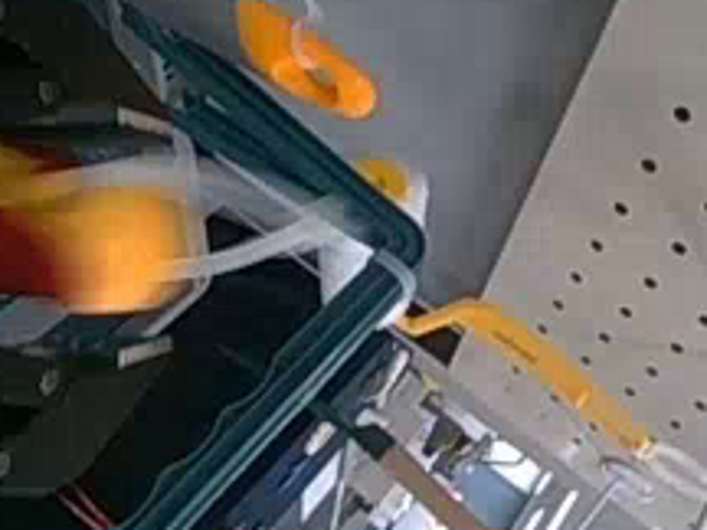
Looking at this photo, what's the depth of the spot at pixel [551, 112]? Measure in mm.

316

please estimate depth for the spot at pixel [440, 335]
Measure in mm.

504

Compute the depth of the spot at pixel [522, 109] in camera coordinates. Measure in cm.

32.7

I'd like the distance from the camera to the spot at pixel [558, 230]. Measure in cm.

32.3

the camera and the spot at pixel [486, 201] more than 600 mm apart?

No.

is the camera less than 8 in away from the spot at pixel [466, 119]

No.

